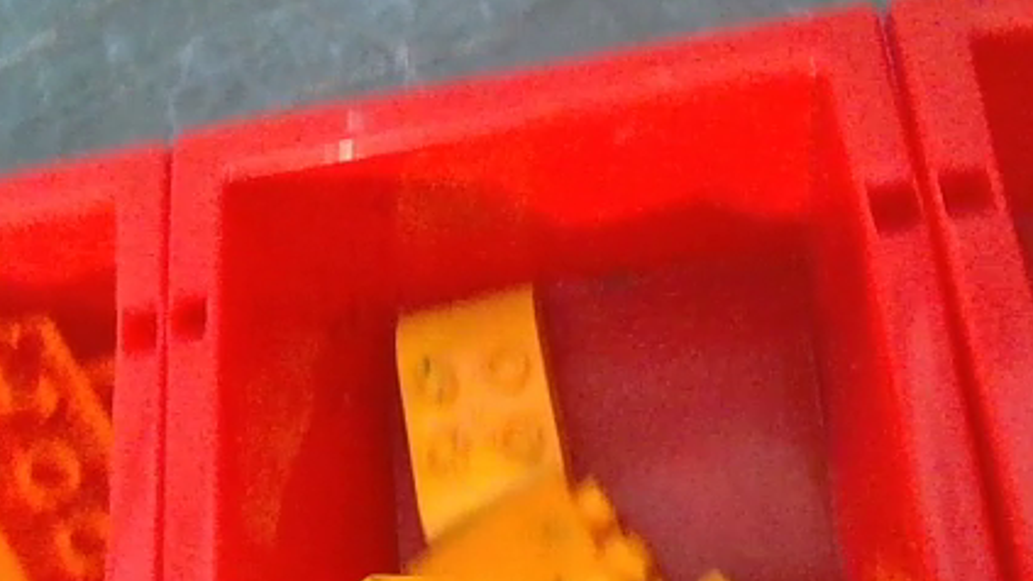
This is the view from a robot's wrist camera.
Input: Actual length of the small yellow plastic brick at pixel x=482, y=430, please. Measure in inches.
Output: Approx. 1.8 inches.
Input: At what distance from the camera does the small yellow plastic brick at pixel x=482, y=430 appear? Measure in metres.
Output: Approx. 0.200 metres.
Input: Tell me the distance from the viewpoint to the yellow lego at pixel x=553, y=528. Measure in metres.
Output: Approx. 0.187 metres.
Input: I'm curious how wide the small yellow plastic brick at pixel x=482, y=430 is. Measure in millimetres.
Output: Approx. 31 millimetres.
